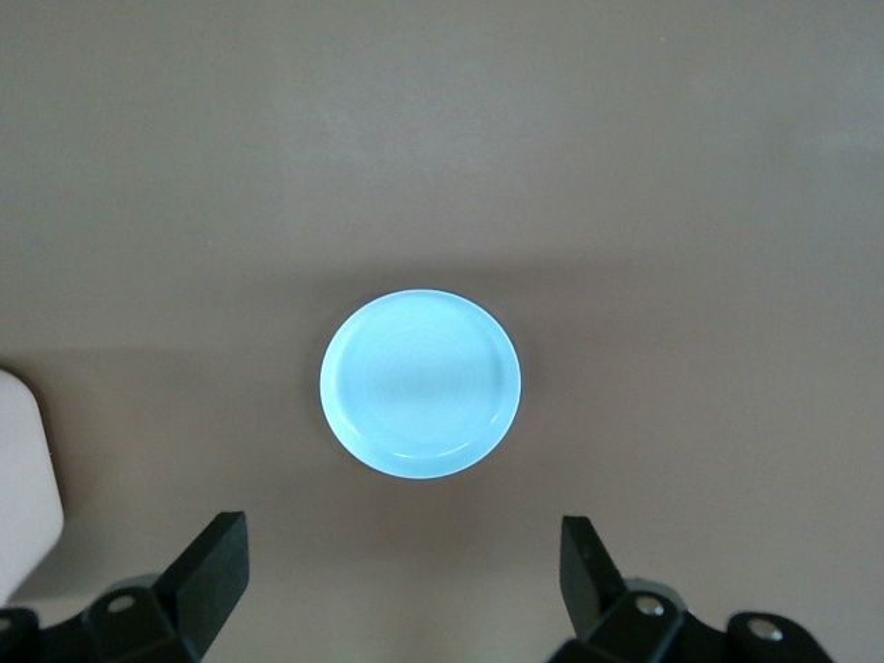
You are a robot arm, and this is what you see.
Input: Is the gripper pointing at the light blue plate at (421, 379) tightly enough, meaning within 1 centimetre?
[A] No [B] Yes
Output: [A]
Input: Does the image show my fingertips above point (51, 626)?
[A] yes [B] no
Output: [A]
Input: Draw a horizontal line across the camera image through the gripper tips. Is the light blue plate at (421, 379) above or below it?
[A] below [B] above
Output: [B]
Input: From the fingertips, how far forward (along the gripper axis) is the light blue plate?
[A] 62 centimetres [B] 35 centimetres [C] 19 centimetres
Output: [B]
